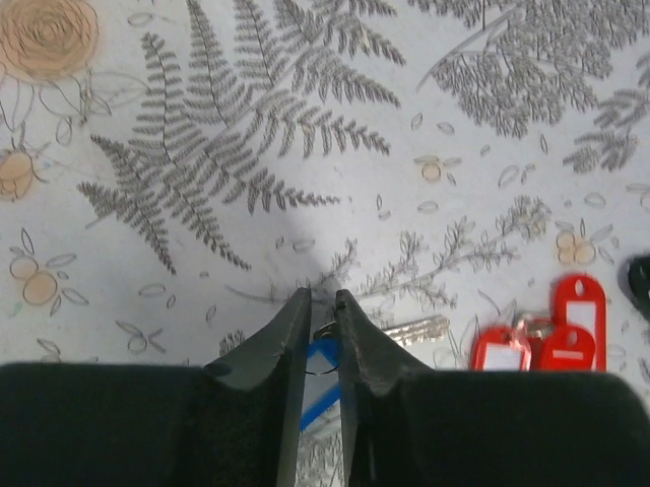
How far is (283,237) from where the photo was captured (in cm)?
15.3

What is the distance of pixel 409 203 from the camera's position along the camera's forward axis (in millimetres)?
157

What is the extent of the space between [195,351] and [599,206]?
17.3 centimetres

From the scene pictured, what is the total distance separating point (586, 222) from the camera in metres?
0.161

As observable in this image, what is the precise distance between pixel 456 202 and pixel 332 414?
96 mm

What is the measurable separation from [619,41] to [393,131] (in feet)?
0.349

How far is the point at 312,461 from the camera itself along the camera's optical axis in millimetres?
150

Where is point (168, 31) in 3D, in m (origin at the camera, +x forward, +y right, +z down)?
(0.153, -0.063, -0.085)

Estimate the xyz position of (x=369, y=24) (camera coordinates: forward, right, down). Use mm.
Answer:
(159, 17, -91)

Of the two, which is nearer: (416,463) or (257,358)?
(416,463)

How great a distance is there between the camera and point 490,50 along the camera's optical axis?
0.162 meters

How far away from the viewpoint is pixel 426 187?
0.517 ft

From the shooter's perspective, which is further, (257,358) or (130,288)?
(130,288)

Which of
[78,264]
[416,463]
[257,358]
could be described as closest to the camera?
[416,463]

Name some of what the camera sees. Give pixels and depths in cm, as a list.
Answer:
- blue-tagged key (322, 355): 15.1 cm

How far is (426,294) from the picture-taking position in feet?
0.510

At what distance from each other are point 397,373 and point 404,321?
0.082 meters

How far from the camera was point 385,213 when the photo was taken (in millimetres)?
156
